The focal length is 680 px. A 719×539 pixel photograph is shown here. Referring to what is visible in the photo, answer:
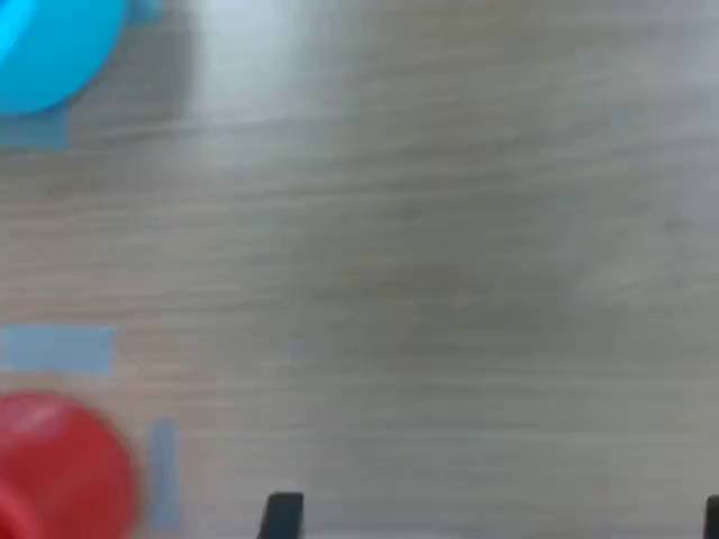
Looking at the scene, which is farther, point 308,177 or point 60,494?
point 308,177

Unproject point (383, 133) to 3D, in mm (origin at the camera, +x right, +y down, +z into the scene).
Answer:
(9, -49, 242)

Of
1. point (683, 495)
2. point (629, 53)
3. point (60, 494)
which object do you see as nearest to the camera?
point (60, 494)

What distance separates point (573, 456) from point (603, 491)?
0.057 feet

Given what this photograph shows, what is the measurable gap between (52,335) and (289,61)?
135 millimetres

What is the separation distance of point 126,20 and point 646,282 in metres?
0.203

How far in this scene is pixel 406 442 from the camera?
259mm

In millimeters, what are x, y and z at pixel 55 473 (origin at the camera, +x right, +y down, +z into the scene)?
(-93, 62, 212)

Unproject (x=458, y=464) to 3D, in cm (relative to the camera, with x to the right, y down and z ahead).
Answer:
(3.8, 7.2, 25.9)

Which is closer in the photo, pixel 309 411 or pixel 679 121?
pixel 679 121

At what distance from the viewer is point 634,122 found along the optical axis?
236mm

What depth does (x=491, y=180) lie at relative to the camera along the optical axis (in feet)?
0.794

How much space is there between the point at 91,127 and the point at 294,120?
0.073 metres

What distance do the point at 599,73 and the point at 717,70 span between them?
39 mm

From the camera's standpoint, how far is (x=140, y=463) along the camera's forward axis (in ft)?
0.872

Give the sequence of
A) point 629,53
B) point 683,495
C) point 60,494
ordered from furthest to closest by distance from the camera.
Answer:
point 683,495 → point 629,53 → point 60,494

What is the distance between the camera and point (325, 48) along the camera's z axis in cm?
23.8

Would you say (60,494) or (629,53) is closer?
(60,494)

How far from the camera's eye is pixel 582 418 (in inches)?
9.98

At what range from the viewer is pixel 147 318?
0.844 feet

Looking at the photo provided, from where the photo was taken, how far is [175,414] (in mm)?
262

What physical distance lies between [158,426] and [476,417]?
120mm

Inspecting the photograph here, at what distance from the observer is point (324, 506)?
0.265 m
